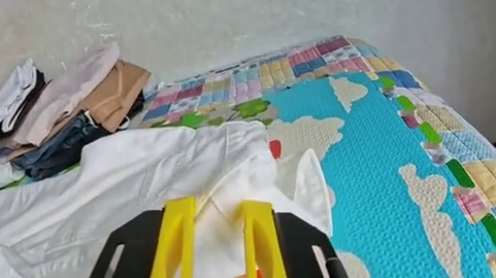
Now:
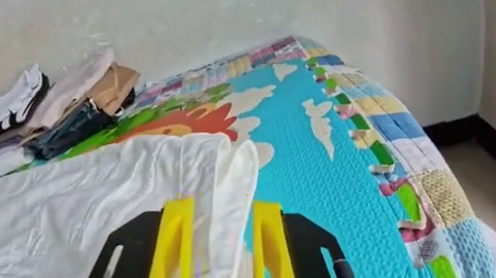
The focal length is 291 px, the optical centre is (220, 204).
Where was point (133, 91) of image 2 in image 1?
[142, 94]
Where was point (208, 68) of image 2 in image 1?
[236, 70]
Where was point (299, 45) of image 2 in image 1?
[355, 51]
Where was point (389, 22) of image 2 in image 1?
[451, 27]
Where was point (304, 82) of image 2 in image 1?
[378, 118]
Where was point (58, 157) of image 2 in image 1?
[50, 176]
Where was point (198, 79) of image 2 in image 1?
[223, 85]
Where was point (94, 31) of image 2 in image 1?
[96, 20]
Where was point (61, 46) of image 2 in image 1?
[58, 38]
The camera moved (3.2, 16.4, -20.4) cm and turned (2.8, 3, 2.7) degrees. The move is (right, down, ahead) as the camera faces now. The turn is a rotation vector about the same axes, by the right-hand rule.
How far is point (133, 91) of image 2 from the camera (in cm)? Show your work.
In image 1: (142, 94)
Lens distortion: too large to triangulate
Estimated depth ≈ 119.2 cm
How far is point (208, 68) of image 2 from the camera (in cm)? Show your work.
In image 1: (236, 70)
Lens distortion: too large to triangulate
Estimated depth ≈ 114.2 cm
